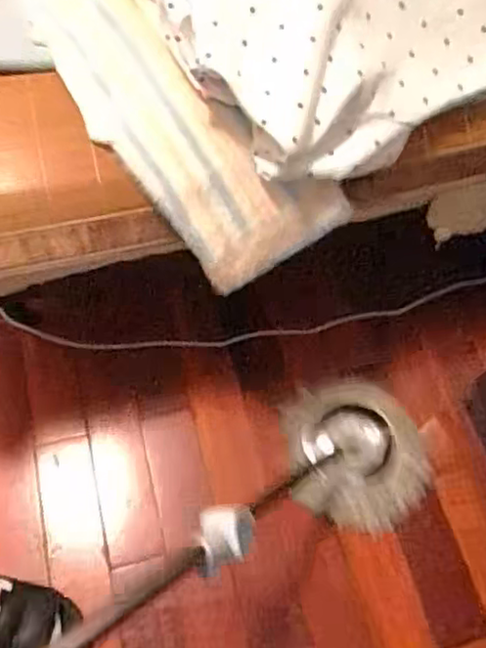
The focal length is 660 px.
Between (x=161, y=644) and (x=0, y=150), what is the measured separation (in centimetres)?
76.9

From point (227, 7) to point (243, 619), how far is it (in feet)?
2.890

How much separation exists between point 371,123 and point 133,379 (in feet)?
2.219

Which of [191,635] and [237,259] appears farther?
[191,635]

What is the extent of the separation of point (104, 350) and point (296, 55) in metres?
0.717

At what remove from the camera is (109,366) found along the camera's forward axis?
1240 millimetres

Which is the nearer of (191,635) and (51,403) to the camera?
(191,635)

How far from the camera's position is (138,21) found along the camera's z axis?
79.7 centimetres

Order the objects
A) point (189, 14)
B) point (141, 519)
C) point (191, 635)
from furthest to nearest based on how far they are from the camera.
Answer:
point (141, 519) > point (191, 635) > point (189, 14)

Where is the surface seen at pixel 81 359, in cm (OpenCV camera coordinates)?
(-30.2, 6.2, 124.0)

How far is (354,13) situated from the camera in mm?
735

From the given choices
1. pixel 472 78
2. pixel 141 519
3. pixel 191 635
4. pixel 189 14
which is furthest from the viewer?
pixel 141 519

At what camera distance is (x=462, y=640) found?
1115mm

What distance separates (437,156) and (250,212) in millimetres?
277

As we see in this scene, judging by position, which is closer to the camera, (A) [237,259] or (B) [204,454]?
(A) [237,259]

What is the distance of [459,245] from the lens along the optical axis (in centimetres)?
124.7

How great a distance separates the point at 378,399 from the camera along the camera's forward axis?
1.224 meters

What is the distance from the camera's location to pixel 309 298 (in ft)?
4.304

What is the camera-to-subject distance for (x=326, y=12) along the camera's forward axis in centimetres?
71.9

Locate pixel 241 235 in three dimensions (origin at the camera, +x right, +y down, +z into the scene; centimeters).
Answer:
(-0.3, -11.2, 81.3)

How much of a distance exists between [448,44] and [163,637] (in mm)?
944

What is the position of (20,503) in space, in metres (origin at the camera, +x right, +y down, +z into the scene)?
(-0.370, 0.293, 1.127)

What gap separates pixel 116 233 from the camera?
80.2 centimetres
